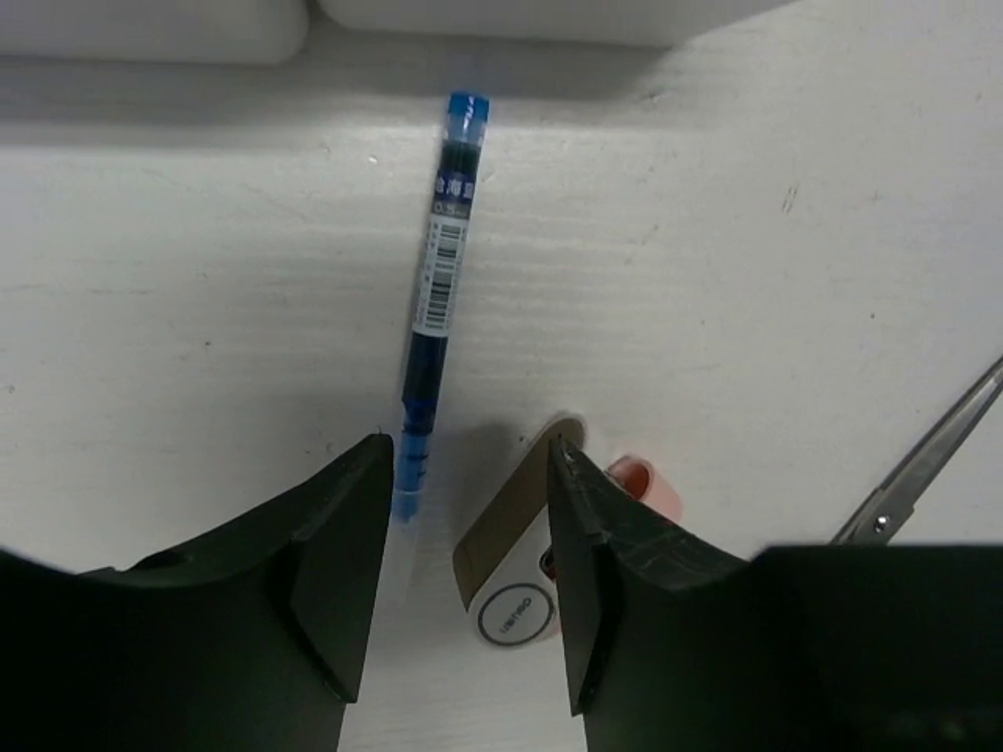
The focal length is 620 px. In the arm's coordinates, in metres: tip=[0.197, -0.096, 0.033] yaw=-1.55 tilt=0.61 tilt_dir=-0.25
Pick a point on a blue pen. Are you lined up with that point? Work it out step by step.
Blue pen: at (467, 108)
Spot straight below the gripper: (454, 413)
Offset right in the image ≈ 0.004 m
Offset up in the image ≈ 0.079 m
Image right, in the arm's axes = (cos(yaw), sin(yaw)) = (cos(-1.55), sin(-1.55)) = (0.021, -1.000)
Image up, in the arm's axes = (-sin(yaw), cos(yaw)) = (1.000, 0.021)
Move = offset right × image right + offset up × image up = 0.004 × (0.021, -1.000) + 0.079 × (1.000, 0.021) = (0.079, -0.002) m
Goal = tip + move = (0.197, -0.096) + (0.079, -0.002) = (0.276, -0.098) m
Distance to move = √(0.079² + (-0.002)²) = 0.079 m
Lined up (within 0.02 m)? 0.079 ≥ 0.02, so no
